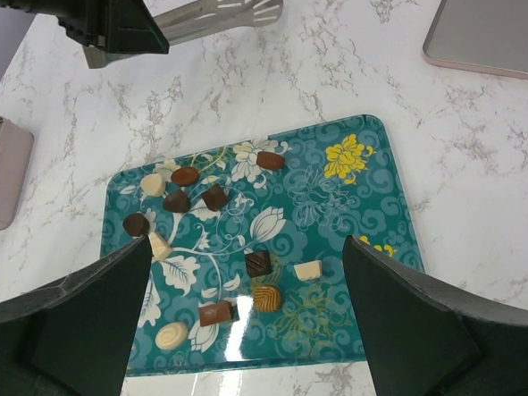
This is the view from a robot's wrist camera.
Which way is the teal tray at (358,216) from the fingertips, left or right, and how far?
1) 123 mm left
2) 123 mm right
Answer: 2
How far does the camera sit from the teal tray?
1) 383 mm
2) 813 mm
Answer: 1
